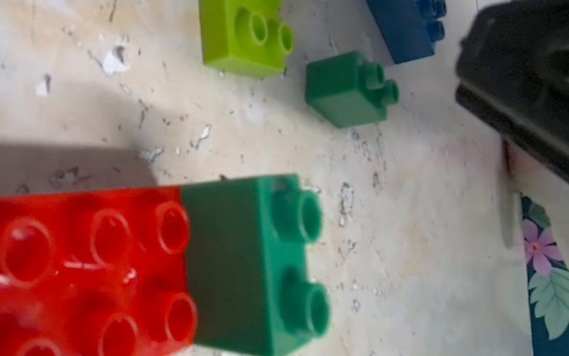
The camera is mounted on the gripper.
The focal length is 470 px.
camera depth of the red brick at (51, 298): 6.6 cm
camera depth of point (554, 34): 10.7 cm
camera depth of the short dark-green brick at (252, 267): 9.5 cm
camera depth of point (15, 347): 5.7 cm
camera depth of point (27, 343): 5.8 cm
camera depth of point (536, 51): 10.7 cm
